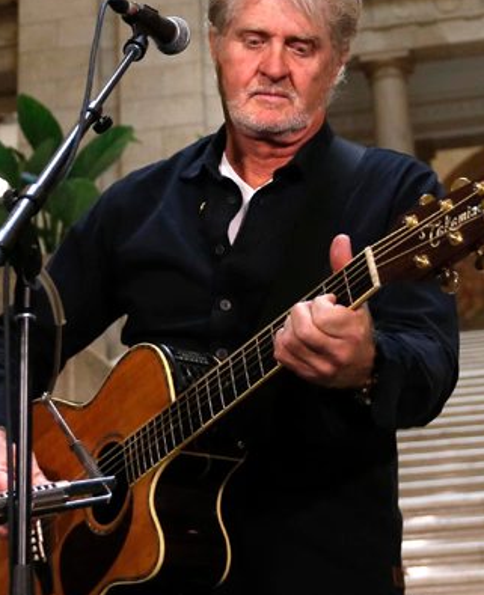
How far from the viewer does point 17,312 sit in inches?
80.0

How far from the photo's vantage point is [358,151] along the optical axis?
2260mm

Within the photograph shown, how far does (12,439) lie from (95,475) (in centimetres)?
15

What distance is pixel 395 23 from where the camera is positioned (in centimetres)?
1535

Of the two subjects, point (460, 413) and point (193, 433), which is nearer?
point (193, 433)

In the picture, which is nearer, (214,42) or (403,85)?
(214,42)

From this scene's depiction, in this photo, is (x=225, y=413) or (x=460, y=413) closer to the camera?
(x=225, y=413)

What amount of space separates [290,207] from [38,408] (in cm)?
70

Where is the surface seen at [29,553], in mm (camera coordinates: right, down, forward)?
(-325, 391, 1872)

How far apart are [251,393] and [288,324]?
0.82 feet

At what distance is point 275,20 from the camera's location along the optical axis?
223 centimetres

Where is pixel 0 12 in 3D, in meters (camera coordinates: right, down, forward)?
(-3.04, -3.58, 15.16)

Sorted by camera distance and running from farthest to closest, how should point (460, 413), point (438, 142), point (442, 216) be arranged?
point (438, 142)
point (460, 413)
point (442, 216)

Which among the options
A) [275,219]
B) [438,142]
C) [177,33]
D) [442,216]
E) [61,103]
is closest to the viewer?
[442,216]

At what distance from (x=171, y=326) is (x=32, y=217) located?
35 centimetres

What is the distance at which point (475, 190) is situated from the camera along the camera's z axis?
5.83ft

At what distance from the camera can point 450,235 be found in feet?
5.80

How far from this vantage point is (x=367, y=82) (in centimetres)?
1719

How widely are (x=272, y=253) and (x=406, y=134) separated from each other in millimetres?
13543

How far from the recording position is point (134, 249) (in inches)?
91.2

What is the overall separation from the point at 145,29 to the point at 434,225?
3.23 ft

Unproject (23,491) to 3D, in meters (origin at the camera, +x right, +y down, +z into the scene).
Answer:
(-0.33, 0.30, 1.86)

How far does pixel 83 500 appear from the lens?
185 centimetres
